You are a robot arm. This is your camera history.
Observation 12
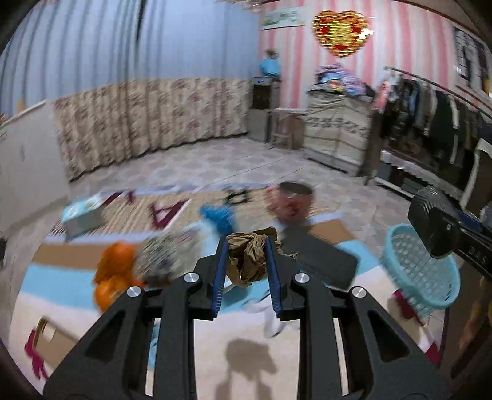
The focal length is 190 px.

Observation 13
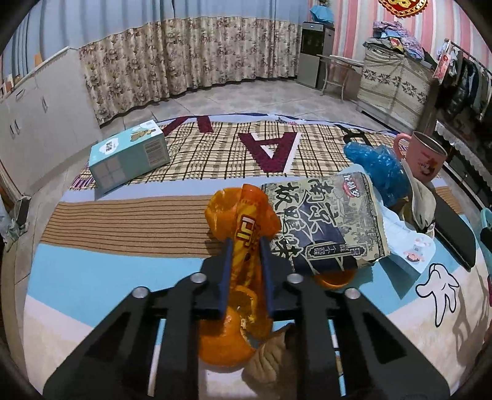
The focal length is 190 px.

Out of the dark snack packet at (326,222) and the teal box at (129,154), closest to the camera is the dark snack packet.
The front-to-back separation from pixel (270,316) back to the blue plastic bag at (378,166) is 11.3 cm.
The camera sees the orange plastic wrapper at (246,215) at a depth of 12.0 cm.
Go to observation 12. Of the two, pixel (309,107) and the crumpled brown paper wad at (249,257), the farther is pixel (309,107).
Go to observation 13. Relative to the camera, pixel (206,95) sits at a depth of 186.1 cm.
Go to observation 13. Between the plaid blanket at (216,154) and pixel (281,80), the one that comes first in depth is the plaid blanket at (216,154).
